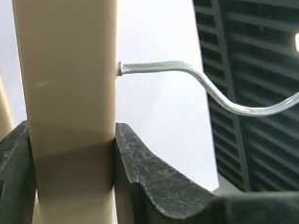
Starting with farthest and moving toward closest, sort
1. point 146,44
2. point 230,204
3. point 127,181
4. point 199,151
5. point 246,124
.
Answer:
point 246,124, point 199,151, point 146,44, point 127,181, point 230,204

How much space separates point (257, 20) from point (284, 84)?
0.565m

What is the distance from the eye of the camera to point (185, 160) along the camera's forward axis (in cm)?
104.8

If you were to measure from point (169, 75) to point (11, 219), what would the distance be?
80.9 cm

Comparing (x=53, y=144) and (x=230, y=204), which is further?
(x=53, y=144)

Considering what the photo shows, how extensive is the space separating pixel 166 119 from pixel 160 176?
85.4 centimetres

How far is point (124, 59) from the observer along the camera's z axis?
0.792 meters

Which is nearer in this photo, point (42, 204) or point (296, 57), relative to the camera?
point (42, 204)

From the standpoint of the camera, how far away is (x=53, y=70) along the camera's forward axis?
102 millimetres

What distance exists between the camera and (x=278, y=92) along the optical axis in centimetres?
332.3

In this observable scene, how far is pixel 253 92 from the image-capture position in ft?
11.790

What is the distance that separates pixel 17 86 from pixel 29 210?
629 millimetres

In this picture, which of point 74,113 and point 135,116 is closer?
point 74,113

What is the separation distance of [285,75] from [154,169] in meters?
3.293

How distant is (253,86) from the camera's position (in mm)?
3563

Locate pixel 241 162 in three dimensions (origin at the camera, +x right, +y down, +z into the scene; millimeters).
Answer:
(921, 512, 4071)

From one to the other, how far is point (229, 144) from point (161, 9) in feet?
11.610

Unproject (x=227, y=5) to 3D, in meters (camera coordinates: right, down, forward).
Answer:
(0.663, -0.927, 3.331)

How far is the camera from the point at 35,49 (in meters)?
0.098

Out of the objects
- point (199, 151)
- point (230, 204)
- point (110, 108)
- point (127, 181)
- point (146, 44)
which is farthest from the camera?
point (199, 151)

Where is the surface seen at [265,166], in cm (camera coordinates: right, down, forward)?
(112.8, 52.3, 397.6)

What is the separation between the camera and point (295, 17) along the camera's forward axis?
284.1 centimetres

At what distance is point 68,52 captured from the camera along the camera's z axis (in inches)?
3.94
